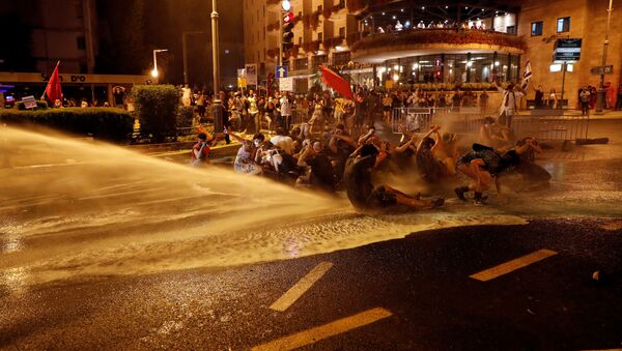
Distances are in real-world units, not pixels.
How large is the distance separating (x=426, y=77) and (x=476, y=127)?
1617 centimetres

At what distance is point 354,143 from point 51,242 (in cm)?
550

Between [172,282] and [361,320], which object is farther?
[172,282]

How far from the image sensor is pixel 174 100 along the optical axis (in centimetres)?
1678

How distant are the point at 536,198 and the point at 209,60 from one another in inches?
2563

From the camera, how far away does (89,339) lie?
3789mm

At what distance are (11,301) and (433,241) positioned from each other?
15.0ft

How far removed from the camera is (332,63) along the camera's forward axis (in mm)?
47438

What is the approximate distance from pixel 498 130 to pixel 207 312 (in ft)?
32.5

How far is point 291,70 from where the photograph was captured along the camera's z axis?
53781mm

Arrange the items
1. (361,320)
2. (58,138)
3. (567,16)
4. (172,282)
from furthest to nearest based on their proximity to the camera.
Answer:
(567,16) > (58,138) > (172,282) > (361,320)

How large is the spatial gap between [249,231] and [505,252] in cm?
325

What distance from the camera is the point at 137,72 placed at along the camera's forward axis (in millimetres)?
53281

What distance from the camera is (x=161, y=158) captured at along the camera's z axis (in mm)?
14523

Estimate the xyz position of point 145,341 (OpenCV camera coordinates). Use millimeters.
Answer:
(-1271, 1275, 3732)

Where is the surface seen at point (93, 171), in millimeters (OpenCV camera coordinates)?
(-5529, -106, 12359)

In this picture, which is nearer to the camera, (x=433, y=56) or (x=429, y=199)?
(x=429, y=199)

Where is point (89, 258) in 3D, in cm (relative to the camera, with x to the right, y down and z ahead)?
(-257, 96, 564)

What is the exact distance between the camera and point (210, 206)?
27.1 ft

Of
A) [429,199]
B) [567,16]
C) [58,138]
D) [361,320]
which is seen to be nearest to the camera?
[361,320]

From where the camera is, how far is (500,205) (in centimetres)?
785

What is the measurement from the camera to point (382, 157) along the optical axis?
24.1 ft

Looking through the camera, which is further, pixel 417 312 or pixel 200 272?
pixel 200 272
